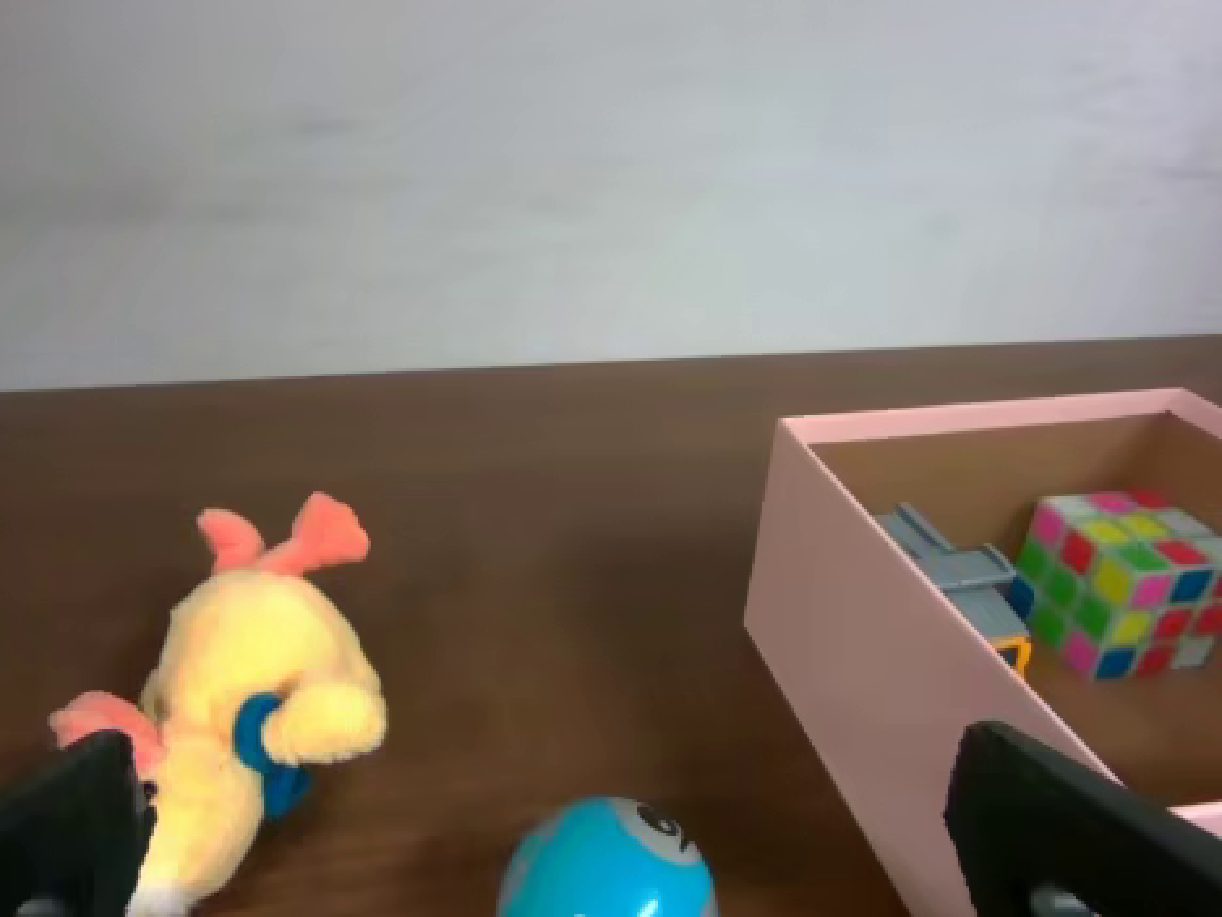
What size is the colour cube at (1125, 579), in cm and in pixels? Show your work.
True size ≈ 8.2 cm
Edge pixels: (1074, 667), (1169, 504)
Size in pixels = √((1169 − 1074)² + (667 − 504)²) = 189 px
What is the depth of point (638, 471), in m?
0.499
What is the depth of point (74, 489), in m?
0.474
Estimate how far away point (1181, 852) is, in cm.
6.3
